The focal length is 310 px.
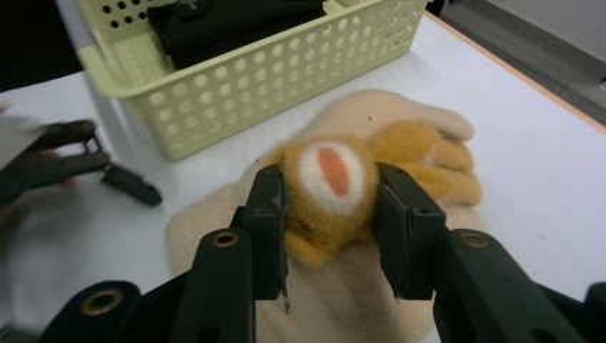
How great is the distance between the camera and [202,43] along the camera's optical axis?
311 millimetres

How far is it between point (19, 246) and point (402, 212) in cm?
26.7

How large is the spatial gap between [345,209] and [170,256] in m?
0.165

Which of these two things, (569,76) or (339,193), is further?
(569,76)

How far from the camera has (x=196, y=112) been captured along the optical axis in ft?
0.748

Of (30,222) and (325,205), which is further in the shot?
(30,222)

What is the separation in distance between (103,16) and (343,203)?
35.2 cm

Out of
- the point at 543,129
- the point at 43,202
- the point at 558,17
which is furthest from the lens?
the point at 558,17

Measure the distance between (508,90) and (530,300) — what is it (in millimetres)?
319

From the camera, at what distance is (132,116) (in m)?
0.283

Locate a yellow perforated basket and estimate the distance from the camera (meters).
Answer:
(273, 79), 0.247 meters

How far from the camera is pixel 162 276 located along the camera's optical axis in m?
0.206

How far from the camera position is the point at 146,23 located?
0.340 metres

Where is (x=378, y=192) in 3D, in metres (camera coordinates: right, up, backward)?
(0.022, -0.006, -0.093)

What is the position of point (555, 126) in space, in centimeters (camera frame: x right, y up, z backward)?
(22.8, 4.0, -27.8)

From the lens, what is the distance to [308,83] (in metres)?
0.276

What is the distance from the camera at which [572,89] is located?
47.15 inches

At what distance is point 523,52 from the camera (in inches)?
50.60

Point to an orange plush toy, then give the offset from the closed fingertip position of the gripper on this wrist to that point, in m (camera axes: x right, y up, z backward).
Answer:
(336, 190), offset (0.001, 0.001, 0.021)

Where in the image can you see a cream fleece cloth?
(358, 300)
